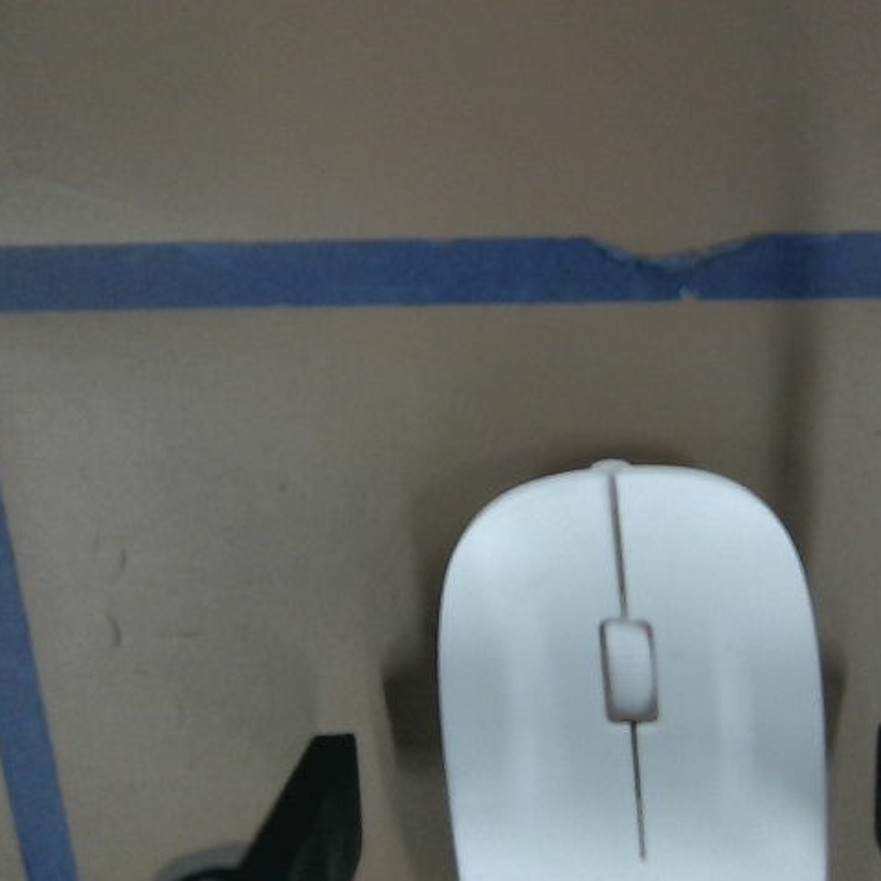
Q: what move, relative to the hand itself, reaches the mouse
(1) right 0.001 metres, up 0.026 metres and back 0.031 metres (2) right 0.001 metres, down 0.026 metres and back 0.031 metres
A: 1
